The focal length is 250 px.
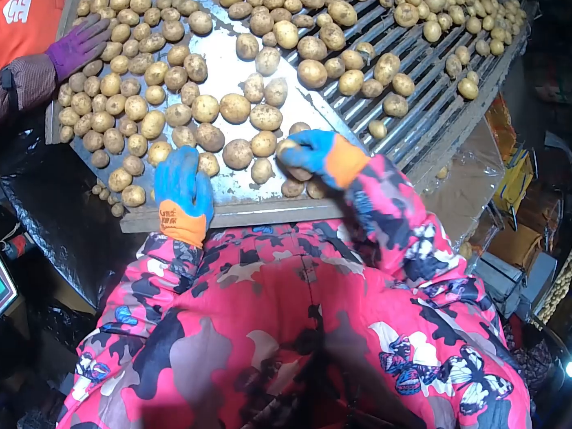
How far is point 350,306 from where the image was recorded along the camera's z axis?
0.621 ft

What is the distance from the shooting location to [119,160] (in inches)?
17.13

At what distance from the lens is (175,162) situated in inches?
14.57

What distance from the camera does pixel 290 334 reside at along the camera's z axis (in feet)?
0.549

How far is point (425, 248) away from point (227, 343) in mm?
260

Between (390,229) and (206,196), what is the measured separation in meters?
0.272

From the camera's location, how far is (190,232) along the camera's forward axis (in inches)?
14.68

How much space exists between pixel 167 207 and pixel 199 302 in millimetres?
208

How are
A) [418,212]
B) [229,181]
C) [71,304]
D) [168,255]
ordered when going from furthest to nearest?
[71,304] → [229,181] → [168,255] → [418,212]

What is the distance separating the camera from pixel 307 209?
44.1 cm

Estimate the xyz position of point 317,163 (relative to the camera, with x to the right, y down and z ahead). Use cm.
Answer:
(4.6, -7.3, 35.9)

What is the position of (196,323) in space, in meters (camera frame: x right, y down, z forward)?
(-0.064, 0.082, 0.166)

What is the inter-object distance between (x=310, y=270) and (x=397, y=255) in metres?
0.160

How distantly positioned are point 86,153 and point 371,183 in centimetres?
55.6

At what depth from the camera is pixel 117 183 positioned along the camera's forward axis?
39.9 centimetres

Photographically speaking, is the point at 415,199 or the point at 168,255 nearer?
the point at 415,199

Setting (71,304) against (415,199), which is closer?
(415,199)

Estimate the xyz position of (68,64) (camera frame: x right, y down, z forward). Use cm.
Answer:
(-39.7, -28.7, 27.2)

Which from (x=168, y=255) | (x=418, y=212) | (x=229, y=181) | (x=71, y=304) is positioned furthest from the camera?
(x=71, y=304)

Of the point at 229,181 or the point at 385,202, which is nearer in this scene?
the point at 385,202

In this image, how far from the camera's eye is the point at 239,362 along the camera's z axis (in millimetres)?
146

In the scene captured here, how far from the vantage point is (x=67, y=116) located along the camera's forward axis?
13.18 inches

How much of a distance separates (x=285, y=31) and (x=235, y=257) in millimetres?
397
